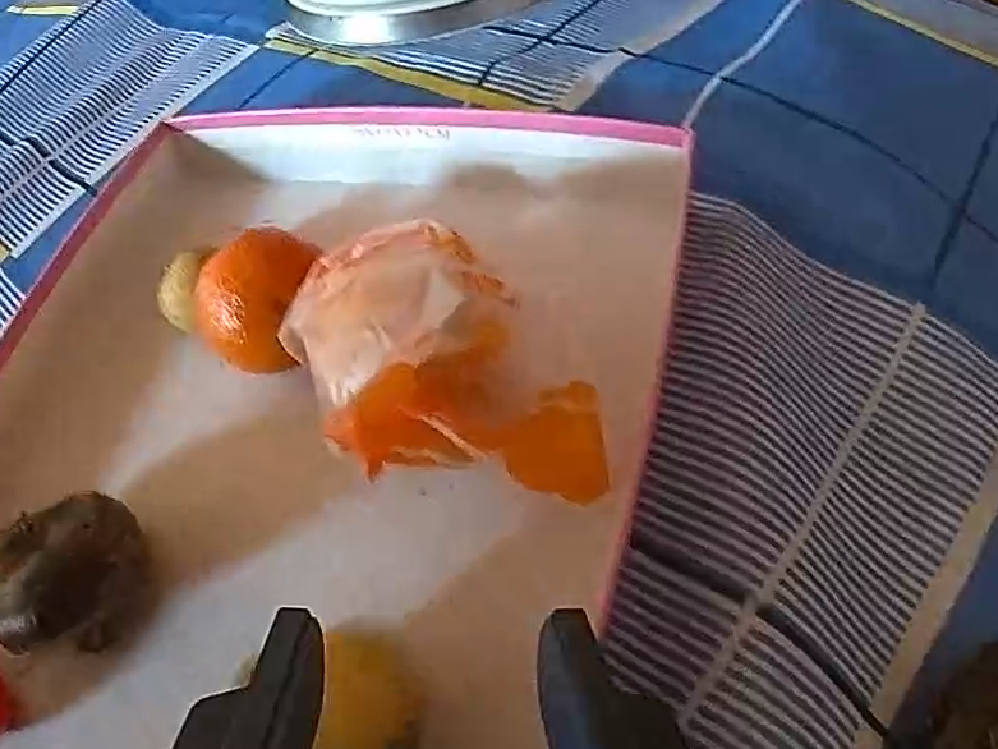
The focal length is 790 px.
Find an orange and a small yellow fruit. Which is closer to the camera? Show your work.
Orange: pixel (249, 281), depth ≈ 19.3 cm
Small yellow fruit: pixel (178, 286), depth ≈ 21.7 cm
Depths: 19.3 < 21.7
Closer to the camera: orange
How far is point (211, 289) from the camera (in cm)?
19.9
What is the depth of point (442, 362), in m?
0.147
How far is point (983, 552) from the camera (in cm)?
15.4
